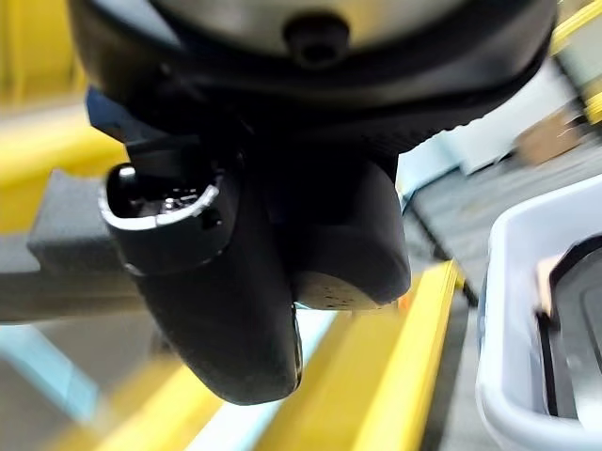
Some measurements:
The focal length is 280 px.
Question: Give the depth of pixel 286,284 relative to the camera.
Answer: About 84 millimeters from the camera.

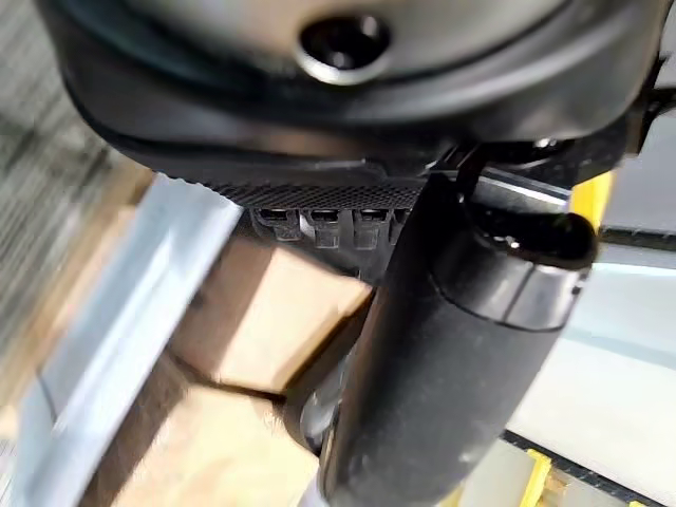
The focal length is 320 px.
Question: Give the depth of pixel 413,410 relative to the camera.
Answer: About 73 millimeters from the camera.

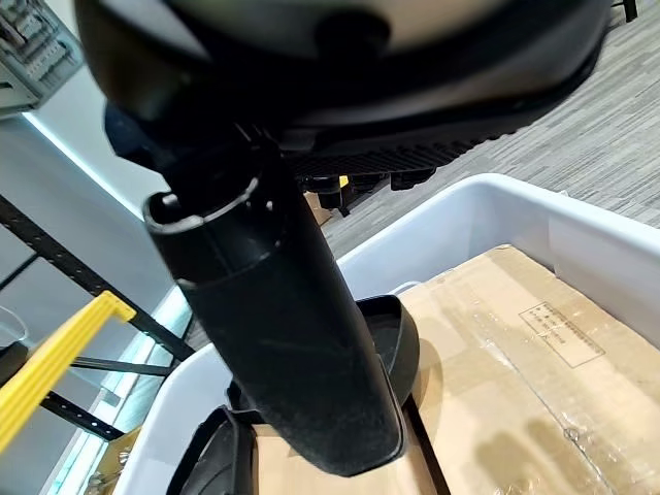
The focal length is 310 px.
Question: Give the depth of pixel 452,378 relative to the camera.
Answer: About 290 millimeters from the camera.

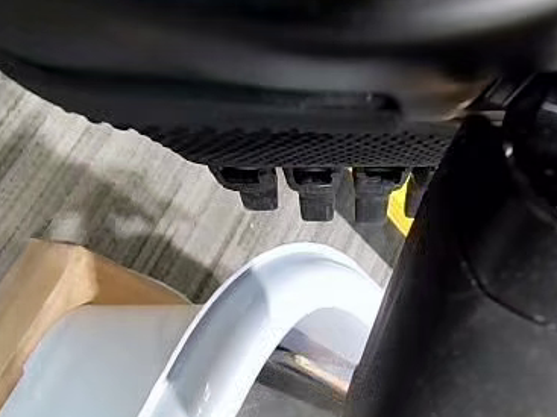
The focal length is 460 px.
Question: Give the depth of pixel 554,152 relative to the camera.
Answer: About 56 millimeters from the camera.

